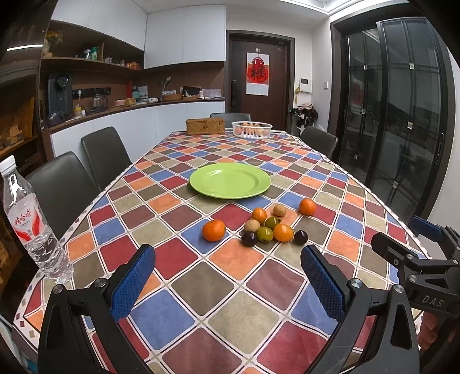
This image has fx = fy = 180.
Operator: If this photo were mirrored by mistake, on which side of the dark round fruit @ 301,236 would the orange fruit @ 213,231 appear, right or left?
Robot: right
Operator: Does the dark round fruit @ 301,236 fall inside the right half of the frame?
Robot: yes
